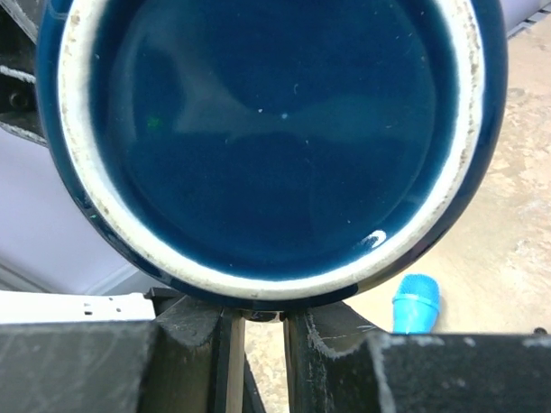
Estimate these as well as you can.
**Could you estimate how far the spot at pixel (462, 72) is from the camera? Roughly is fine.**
Around 7 cm.

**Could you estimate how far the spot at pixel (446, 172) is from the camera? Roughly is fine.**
Around 8 cm.

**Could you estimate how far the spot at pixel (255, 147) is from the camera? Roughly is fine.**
Around 9 cm.

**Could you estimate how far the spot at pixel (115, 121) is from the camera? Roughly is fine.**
Around 8 cm.

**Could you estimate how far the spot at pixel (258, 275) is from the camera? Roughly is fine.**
Around 9 cm.

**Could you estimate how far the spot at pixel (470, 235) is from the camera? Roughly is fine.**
Around 48 cm.

